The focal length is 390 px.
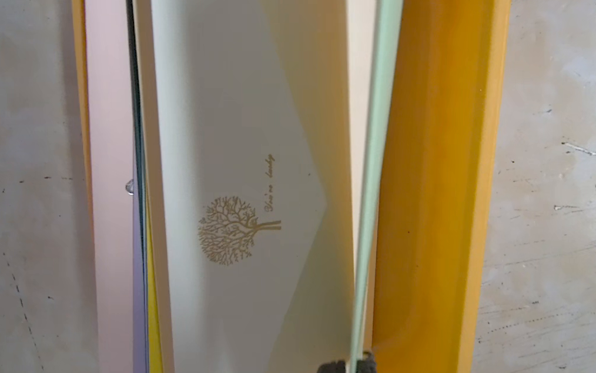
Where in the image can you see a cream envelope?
(249, 70)

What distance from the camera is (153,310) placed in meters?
0.171

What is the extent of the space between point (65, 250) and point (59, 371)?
8.3 cm

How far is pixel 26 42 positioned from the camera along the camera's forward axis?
24.2 centimetres

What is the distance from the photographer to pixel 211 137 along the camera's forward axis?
0.139 metres

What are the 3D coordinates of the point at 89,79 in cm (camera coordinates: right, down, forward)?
(-7.6, -3.8, 15.4)

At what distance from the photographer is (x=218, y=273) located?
0.494 ft

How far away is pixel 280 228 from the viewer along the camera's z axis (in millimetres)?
157

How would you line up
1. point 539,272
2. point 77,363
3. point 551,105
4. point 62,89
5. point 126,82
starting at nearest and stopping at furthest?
point 126,82 < point 551,105 < point 539,272 < point 62,89 < point 77,363

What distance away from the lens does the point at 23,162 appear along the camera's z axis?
0.260 metres

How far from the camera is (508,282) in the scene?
8.41 inches

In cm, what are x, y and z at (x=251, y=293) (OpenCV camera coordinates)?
(-1.7, 3.8, 15.8)

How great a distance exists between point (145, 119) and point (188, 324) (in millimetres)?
70

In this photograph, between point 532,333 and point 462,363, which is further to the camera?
point 532,333

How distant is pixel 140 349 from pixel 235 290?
56 millimetres

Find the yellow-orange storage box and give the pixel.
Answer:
[475, 70]

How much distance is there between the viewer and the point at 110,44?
149 millimetres

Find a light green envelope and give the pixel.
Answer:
(381, 70)

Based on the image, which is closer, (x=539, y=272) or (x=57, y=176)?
(x=539, y=272)

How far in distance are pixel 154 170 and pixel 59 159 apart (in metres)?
0.150
